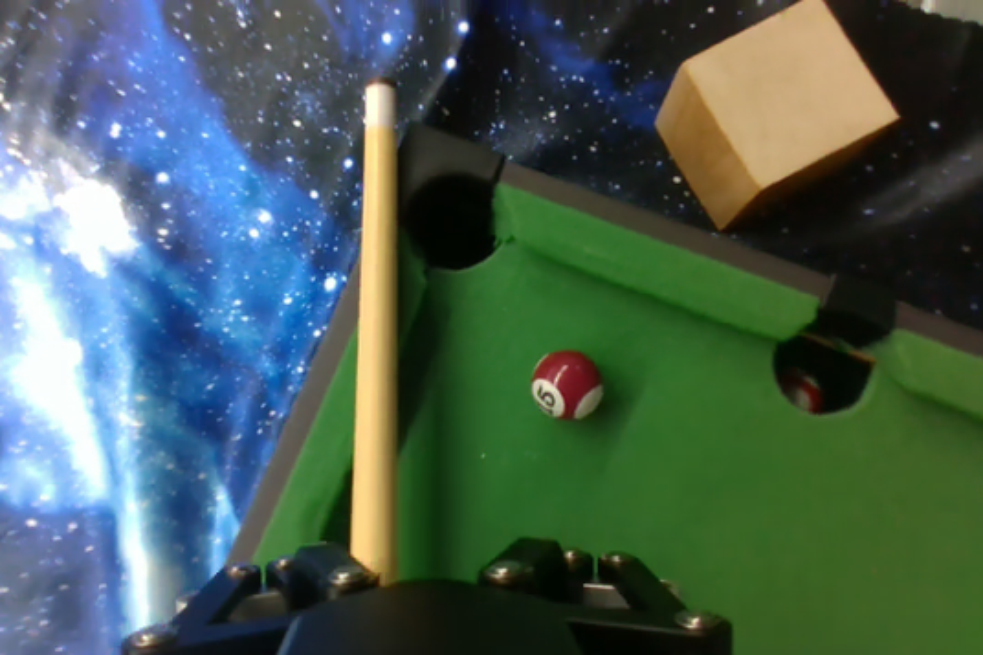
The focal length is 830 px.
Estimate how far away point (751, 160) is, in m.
0.310
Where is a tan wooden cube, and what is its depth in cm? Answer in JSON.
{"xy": [776, 107], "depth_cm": 31.2}
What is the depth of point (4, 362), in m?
0.377
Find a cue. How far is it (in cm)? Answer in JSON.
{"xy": [369, 367], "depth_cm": 27.4}
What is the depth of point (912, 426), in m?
0.298
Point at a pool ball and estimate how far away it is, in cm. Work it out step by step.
Location: (565, 384)
Edge pixels: (532, 385), (602, 385)
Size in the image = 602 - 532 = 70 px
Actual size: about 2.5 cm
Distance = focal length * actual size / size in the image = 830 * 2.5 / 70 = 29.6 cm
